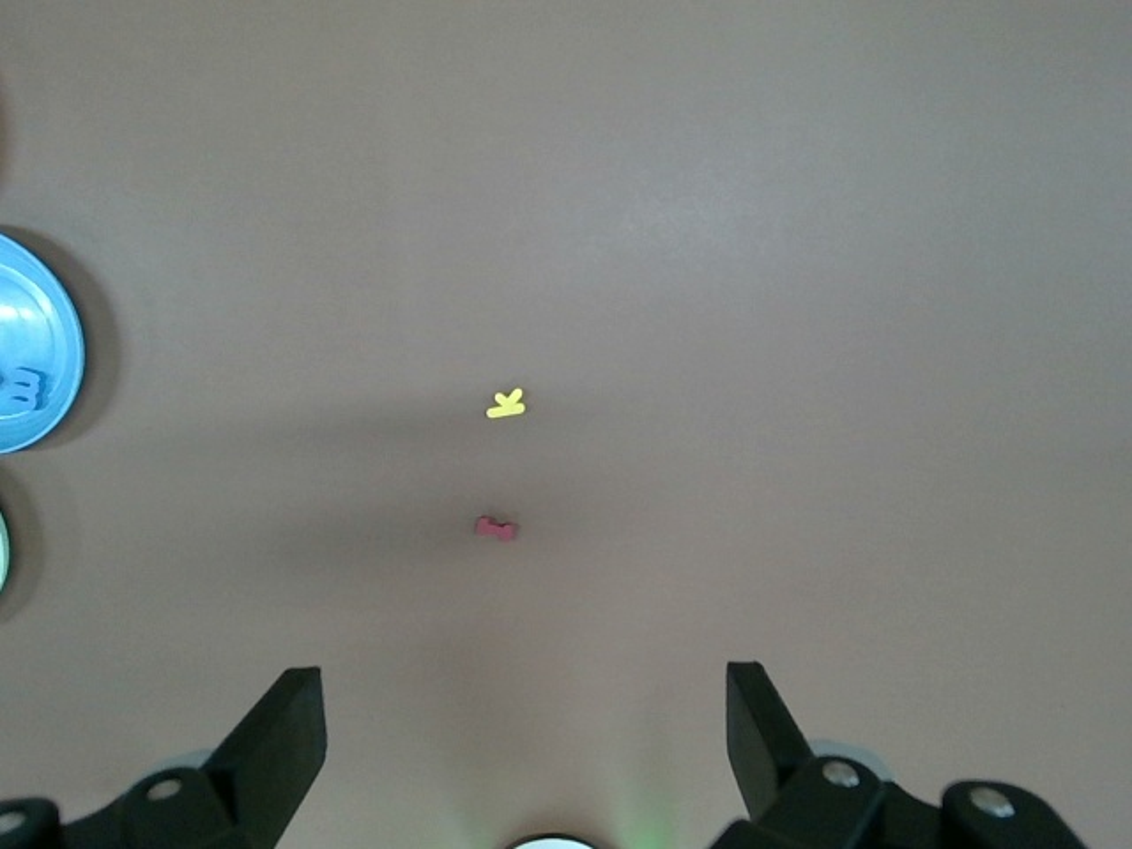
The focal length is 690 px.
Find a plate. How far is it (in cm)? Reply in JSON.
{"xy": [41, 331], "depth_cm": 59.2}
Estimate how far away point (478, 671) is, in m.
0.655
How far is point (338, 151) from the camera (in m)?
0.568
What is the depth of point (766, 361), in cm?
59.9
